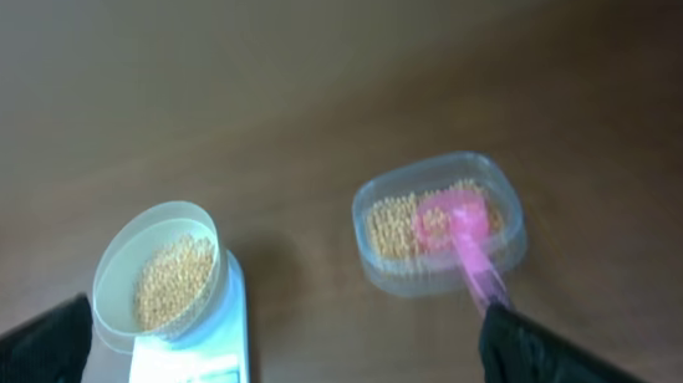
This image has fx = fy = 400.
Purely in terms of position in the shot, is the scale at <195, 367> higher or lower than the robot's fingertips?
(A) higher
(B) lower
B
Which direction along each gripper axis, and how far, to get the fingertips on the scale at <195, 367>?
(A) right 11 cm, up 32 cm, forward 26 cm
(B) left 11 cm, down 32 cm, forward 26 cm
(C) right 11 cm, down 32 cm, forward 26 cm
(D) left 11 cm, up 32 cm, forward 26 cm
B
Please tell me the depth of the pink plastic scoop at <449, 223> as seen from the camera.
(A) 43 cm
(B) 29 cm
A
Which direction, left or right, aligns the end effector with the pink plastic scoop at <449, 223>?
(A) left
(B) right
B
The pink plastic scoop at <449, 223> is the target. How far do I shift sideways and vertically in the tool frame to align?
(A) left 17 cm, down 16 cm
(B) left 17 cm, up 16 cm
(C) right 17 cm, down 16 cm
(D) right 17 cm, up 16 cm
C
